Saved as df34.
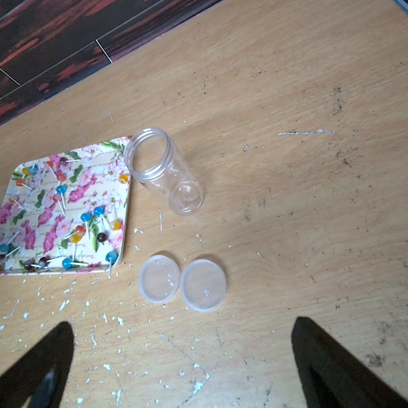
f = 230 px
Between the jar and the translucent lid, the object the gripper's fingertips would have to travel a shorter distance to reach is the jar.
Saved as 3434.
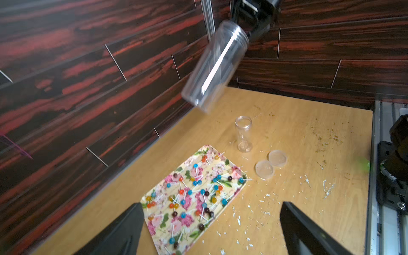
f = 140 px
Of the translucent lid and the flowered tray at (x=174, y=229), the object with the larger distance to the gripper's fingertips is the translucent lid.
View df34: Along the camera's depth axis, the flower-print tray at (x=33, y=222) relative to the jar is farther.
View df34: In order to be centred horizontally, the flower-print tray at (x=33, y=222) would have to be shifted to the right.
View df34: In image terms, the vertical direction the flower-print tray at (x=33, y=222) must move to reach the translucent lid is down.
